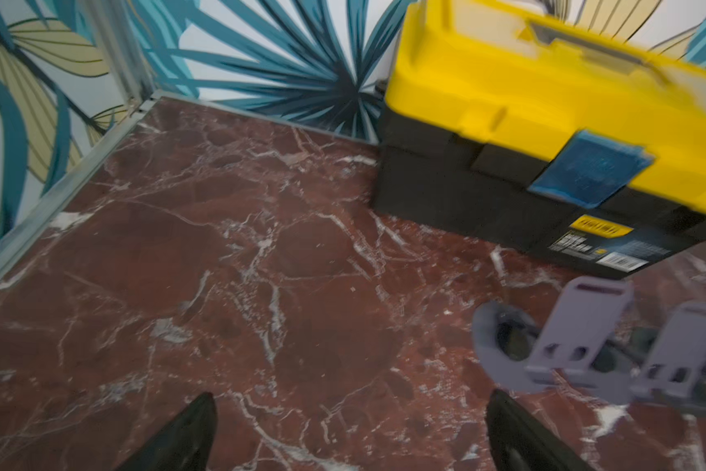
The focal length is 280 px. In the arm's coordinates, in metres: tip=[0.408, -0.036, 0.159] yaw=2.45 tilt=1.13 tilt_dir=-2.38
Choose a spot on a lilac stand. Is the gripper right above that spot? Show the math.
Lilac stand: at (571, 337)
Where the gripper would land: (306, 437)
Gap right in the picture ≈ 0.194 m
Gap up in the picture ≈ 0.058 m
Picture right, in the arm's axes = (cos(yaw), sin(yaw)) = (cos(2.45), sin(2.45)) = (-0.770, 0.638)
Picture up, in the arm's axes = (-sin(yaw), cos(yaw)) = (-0.638, -0.770)
Move = gap right × picture right + gap up × picture up = 0.194 × (-0.770, 0.638) + 0.058 × (-0.638, -0.770) = (-0.186, 0.079) m
New position = tip + move = (0.408, -0.036) + (-0.186, 0.079) = (0.222, 0.043) m
Length of the move = √((-0.186)² + 0.079²) = 0.202 m
Lined up (within 0.02 m)? 0.202 ≥ 0.02, so no
